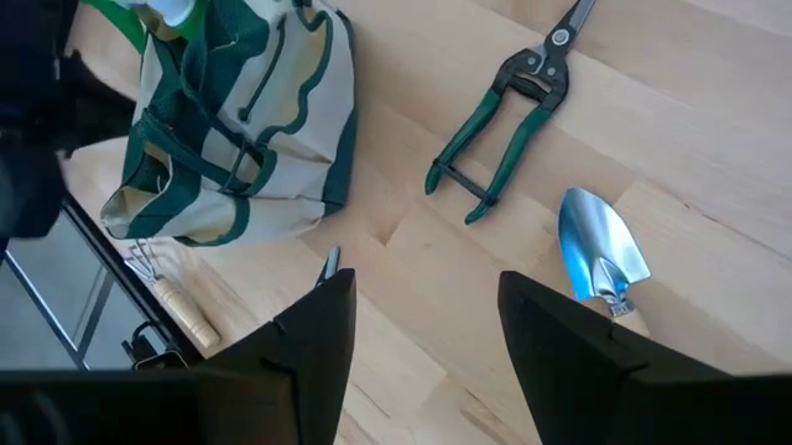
Horizontally in the image, the wooden handle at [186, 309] is, relative to the wooden-handled trowel, to the left.
the wooden handle is the destination; in depth from the camera, the wooden-handled trowel goes farther
